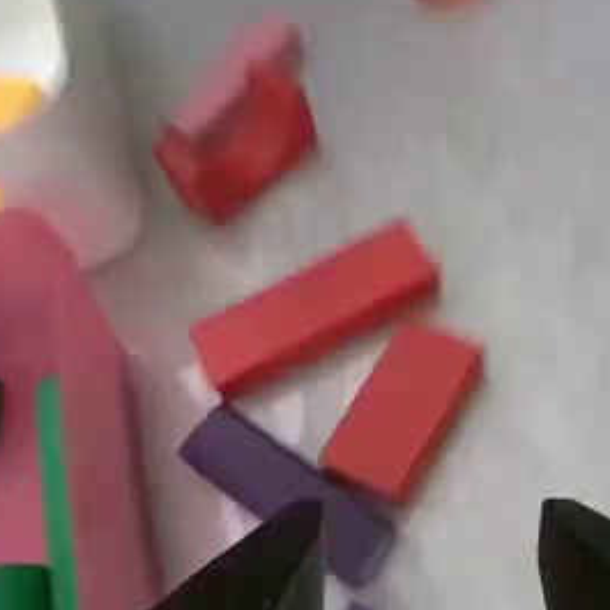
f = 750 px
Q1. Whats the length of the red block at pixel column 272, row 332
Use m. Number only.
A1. 0.090

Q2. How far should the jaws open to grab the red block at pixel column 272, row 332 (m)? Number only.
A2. 0.030

